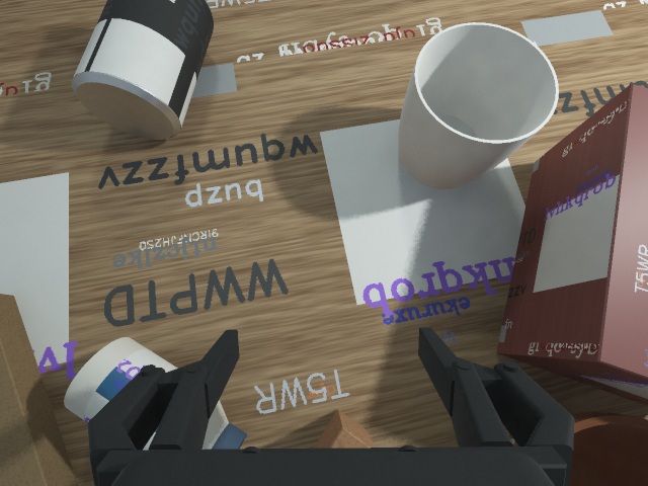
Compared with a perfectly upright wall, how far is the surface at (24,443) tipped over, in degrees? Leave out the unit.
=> 90
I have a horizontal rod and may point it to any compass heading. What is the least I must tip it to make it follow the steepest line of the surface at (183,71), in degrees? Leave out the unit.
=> 77
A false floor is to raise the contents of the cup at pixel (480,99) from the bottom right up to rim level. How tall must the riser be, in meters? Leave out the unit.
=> 0.081
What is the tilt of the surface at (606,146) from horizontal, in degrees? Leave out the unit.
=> 90
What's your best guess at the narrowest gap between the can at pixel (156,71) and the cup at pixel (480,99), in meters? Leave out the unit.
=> 0.165
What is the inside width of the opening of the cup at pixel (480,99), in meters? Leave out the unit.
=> 0.086
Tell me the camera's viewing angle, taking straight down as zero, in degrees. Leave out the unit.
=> 15
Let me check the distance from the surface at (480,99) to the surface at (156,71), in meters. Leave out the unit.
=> 0.246
